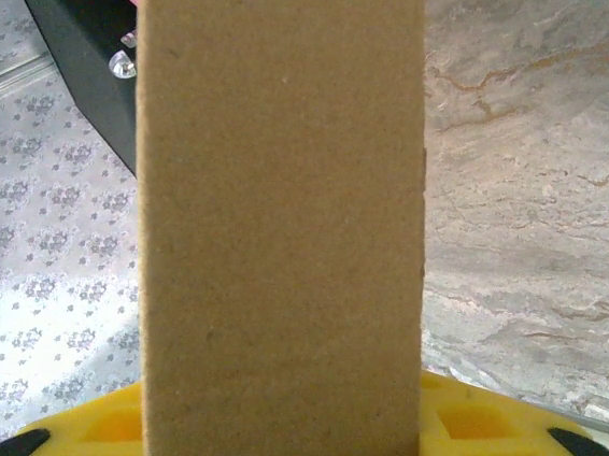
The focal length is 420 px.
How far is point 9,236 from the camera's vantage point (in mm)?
733

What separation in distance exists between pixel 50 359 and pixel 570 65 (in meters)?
0.84

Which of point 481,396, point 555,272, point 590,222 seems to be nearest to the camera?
point 481,396

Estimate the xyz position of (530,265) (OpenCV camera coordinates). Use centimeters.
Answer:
(11.5, 1.9, 21.6)

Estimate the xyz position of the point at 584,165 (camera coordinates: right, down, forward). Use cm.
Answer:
(10.7, -2.4, 16.2)

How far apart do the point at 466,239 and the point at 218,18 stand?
21.8 centimetres

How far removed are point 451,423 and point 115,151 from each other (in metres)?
0.61

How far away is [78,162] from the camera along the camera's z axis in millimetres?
790

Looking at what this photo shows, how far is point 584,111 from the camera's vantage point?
15.0 centimetres

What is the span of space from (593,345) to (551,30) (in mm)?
162

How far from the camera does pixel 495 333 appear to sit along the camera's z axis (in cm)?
27.8

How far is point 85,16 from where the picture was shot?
0.33m

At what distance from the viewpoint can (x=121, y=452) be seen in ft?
0.19

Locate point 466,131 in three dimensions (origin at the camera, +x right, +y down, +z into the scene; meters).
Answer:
(0.075, -0.044, 0.194)

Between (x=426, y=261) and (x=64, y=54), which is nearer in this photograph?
(x=426, y=261)

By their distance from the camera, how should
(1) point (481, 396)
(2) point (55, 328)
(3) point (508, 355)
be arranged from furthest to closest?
(2) point (55, 328)
(3) point (508, 355)
(1) point (481, 396)

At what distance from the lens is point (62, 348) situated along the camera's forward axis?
73.3 centimetres

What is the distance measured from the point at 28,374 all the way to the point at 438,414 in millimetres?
842

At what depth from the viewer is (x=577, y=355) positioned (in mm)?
231

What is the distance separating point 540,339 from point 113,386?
73.3 cm

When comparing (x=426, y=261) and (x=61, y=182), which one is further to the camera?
(x=61, y=182)

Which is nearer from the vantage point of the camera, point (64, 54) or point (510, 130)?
point (510, 130)

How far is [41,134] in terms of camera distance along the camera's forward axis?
776 millimetres
